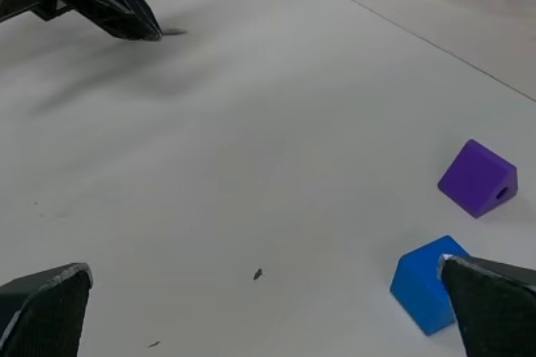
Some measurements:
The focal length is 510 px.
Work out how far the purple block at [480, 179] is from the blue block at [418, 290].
Around 3.4 inches.
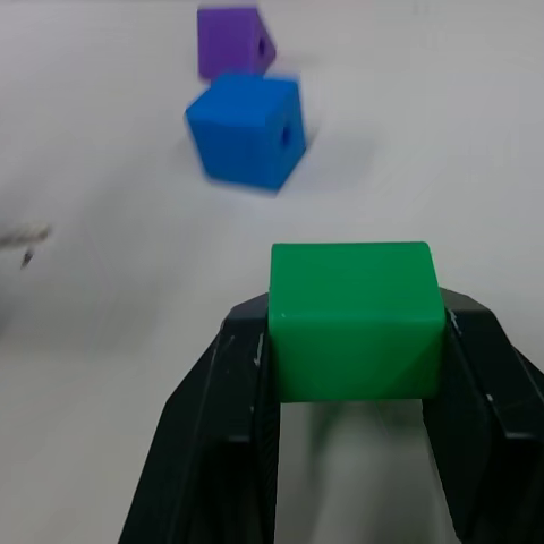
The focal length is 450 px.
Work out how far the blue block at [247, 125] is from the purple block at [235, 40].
Around 3.5 inches.
